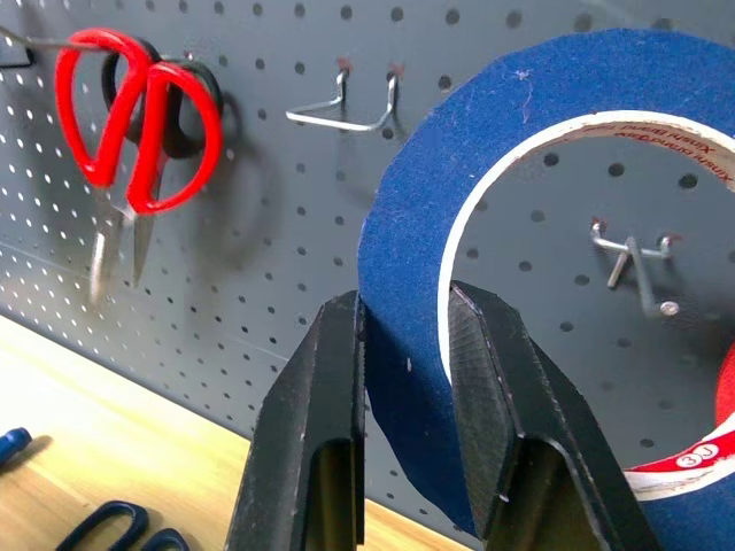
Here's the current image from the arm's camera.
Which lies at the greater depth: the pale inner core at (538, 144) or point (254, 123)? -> Point (254, 123).
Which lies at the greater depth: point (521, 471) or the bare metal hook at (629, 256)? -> The bare metal hook at (629, 256).
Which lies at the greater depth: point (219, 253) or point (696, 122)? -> Point (219, 253).
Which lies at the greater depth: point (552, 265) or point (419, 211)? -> Point (552, 265).
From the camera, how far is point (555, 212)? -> About 19.8 centimetres.
